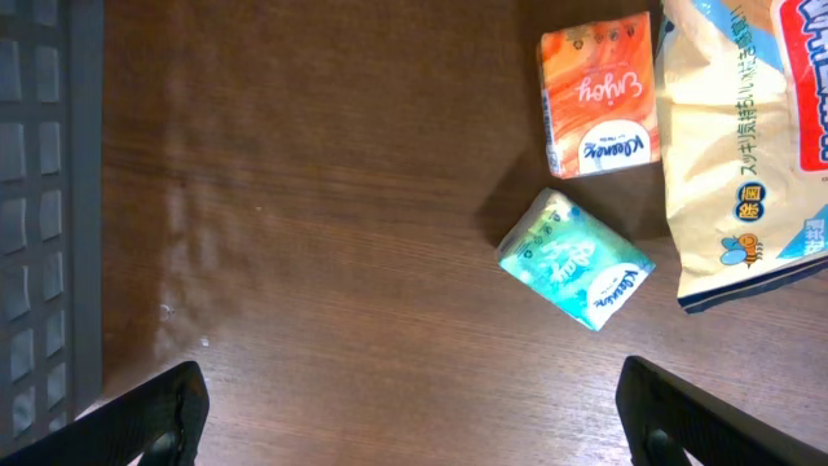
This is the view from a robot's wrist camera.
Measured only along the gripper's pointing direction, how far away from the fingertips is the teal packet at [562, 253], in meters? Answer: 0.136 meters
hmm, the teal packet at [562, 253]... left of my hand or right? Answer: right
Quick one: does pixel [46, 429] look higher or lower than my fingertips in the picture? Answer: lower
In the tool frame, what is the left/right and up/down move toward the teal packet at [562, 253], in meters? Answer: right by 0.082 meters and down by 0.041 meters
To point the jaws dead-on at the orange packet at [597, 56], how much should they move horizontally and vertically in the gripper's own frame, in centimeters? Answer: right by 9.1 centimeters and up by 6.0 centimeters
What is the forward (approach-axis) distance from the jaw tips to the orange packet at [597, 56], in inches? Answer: 6.2 inches
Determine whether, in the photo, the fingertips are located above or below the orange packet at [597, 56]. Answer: below
